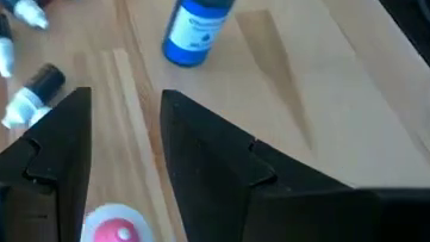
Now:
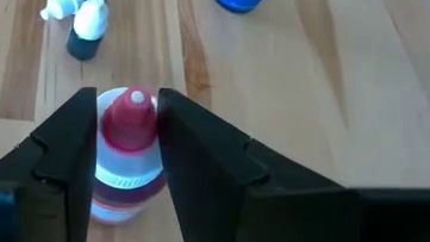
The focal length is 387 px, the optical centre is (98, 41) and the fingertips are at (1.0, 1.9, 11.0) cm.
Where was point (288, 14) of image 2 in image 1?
[239, 54]
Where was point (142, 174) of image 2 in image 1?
out of view
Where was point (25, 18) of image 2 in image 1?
out of view
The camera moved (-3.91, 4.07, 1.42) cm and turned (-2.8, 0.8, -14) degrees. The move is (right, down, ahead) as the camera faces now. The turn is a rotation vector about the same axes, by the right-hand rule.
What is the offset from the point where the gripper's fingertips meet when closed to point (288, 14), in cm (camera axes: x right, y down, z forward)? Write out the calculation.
Match in image 1: (239, 54)
Lens distortion: small
Corrected for the turn = (239, 54) rotated by (2.8, -0.8, 14) degrees = (228, 68)
Shift in x = 228 - 288 = -60 px
Pixels from centre = 228 - 98 = 130 px
Depth = (focal length × move right - pixels from centre × move ahead) / shift = (387 × (-3.91) - 130 × 1.42) / (-60) = (-1513.17 - 184.6) / (-60) = -1697.77 / (-60) = 28.3 cm
Right of the camera = (x - centre x) × depth / focal length = (288 - 98) × 28.3 / 387 = 13.9 cm
Down from the camera = (y - centre y) × depth / focal length = (14 - 41) × 28.3 / 387 = -2.0 cm
From the fingertips = (right, down, depth) - fingertips = (13.9, -2.0, 28.3) - (1.0, 1.9, 11.0) = (12.9, -3.9, 17.3) cm
Is that point where the fingertips would close? no
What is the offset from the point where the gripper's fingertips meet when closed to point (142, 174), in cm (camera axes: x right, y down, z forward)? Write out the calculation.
Match in image 1: out of view, so can't triangulate
Depth ≈ 10.9 cm
Right of the camera = (x - centre x) × depth / focal length = (142 - 98) × 10.9 / 387 = 1.2 cm
Down from the camera = (y - centre y) × depth / focal length = (174 - 41) × 10.9 / 387 = 3.7 cm
From the fingertips = (right, down, depth) - fingertips = (1.2, 3.7, 10.9) - (1.0, 1.9, 11.0) = (0.2, 1.8, -0.1) cm
Is that point where the fingertips would close? maybe
